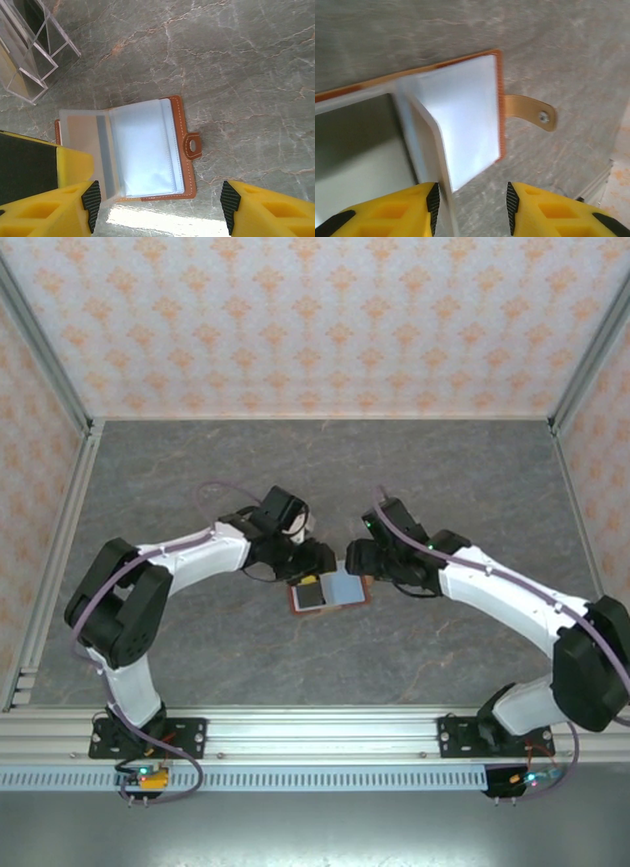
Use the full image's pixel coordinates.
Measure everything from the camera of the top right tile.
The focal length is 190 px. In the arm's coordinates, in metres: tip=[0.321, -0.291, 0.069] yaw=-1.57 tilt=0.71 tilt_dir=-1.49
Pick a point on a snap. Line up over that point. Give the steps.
Snap: at (544, 117)
Going straight down, the gripper lands at: (430, 155)
Offset right in the image ≈ 0.085 m
Offset up in the image ≈ 0.010 m
Image right, in the arm's axes = (cos(yaw), sin(yaw)) = (cos(-1.57), sin(-1.57)) = (0.001, -1.000)
Image up, in the arm's axes = (-sin(yaw), cos(yaw)) = (1.000, 0.001)
Move = offset right * image right + offset up * image up = 0.085 * (0.001, -1.000) + 0.010 * (1.000, 0.001) = (0.010, -0.085) m
Goal = tip + move = (0.321, -0.291) + (0.010, -0.085) = (0.331, -0.376) m
Distance to move = sqrt(0.010^2 + (-0.085)^2) = 0.086 m
Already lined up (within 0.02 m)? 0.086 >= 0.02, so no
